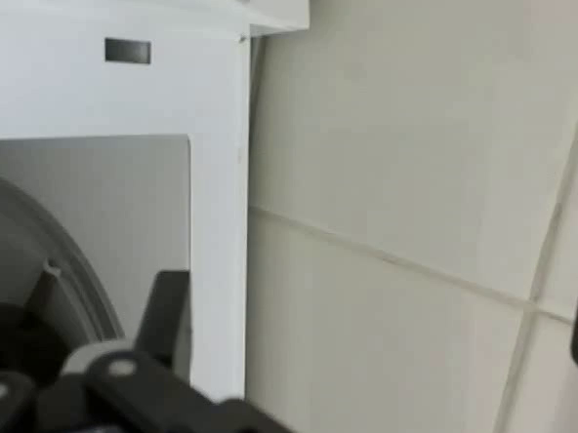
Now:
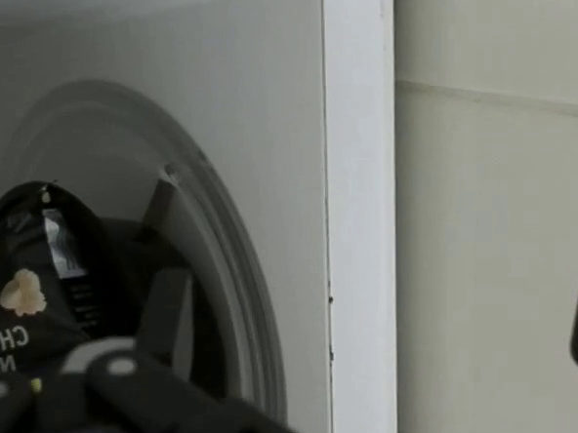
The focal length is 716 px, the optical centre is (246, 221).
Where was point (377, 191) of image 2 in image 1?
[231, 302]
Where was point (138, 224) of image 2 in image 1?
[21, 310]
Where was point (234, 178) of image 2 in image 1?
[112, 283]
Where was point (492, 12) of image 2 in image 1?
[324, 167]
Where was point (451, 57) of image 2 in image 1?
[293, 195]
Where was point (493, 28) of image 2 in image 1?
[325, 180]
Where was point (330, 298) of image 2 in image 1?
hidden
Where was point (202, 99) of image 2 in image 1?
[85, 212]
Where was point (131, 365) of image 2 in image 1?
on the gripper
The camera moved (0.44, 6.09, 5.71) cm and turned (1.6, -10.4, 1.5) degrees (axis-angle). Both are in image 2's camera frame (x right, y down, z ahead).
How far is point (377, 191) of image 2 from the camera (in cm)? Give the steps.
In image 1: (231, 302)
Lens distortion: small
Without the rotation = (231, 302) rotated by (-1.6, 10.4, -1.5) degrees = (365, 322)
Parallax in y = 322 − 191 = 131 px
Pixels from centre = 322 − 221 = 101 px
Depth = (focal length × move down − pixels from centre × move ahead) ÷ parallax = (716 × 6.09 − 101 × 5.71) ÷ 131 = (4360.44 − 576.71) ÷ 131 = 3783.73 ÷ 131 = 28.9 cm
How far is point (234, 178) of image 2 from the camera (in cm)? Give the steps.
In image 1: (112, 283)
Lens distortion: small
Without the rotation = (112, 283) rotated by (-1.6, 10.4, -1.5) degrees = (245, 304)
Parallax in y = 304 − 178 = 126 px
Pixels from centre = 304 − 221 = 83 px
Depth = (focal length × move down − pixels from centre × move ahead) ÷ parallax = (716 × 6.09 − 83 × 5.71) ÷ 126 = (4360.44 − 473.93) ÷ 126 = 3886.51 ÷ 126 = 30.8 cm
